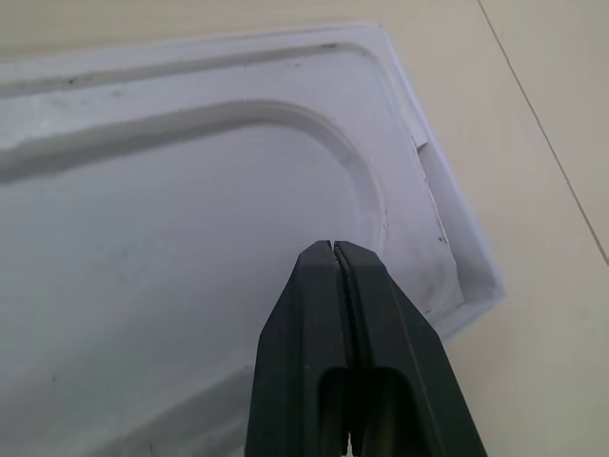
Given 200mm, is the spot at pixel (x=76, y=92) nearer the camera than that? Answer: Yes
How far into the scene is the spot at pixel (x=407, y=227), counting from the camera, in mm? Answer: 113
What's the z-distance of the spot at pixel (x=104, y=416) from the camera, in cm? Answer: 7.6
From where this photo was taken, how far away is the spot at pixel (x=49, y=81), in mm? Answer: 84
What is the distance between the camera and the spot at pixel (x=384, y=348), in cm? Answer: 6.0
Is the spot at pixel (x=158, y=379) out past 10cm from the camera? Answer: No
